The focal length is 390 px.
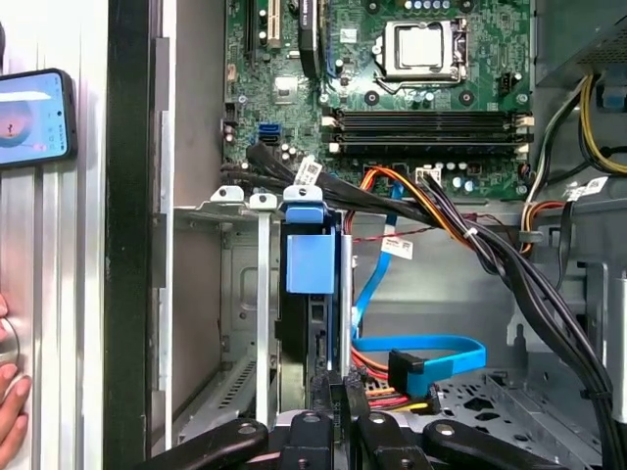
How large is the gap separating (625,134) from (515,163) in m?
0.094

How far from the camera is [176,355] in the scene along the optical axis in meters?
0.220

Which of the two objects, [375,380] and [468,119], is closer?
[375,380]

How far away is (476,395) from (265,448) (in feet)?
0.778

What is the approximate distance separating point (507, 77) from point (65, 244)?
39.5 cm

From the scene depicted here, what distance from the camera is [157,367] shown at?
0.165 meters

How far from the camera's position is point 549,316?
203 mm

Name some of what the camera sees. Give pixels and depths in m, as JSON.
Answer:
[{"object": "phone", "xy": [34, 117], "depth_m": 0.330}, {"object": "disk", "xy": [312, 284], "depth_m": 0.172}]

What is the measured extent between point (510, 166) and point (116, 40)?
0.919 feet

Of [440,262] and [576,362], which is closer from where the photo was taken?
[576,362]

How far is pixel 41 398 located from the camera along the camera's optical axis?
34.4 cm

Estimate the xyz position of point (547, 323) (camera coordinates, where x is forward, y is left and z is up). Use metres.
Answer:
(0.200, -0.122, -0.043)

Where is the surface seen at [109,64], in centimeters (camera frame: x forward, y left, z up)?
(16.0, 8.4, 7.3)

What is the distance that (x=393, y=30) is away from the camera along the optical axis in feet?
0.999

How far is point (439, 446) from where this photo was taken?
0.332 ft

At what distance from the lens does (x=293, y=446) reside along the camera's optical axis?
0.096m

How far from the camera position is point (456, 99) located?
1.002 feet

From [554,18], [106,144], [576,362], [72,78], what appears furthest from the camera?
[72,78]
